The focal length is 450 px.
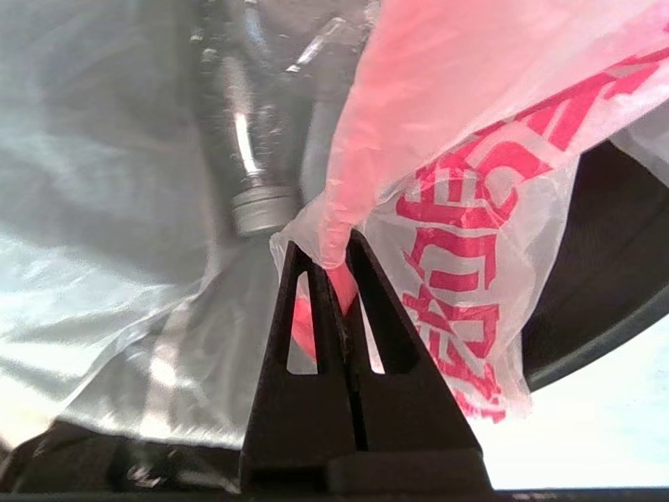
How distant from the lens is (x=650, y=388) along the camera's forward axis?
1.918 feet

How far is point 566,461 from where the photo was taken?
72.1 cm

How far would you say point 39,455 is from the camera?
1.217ft

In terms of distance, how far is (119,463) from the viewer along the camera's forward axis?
0.322 meters

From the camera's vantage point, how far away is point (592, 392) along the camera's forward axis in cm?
59.8

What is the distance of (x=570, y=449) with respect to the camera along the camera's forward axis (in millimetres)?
697

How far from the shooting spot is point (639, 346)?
53.7cm
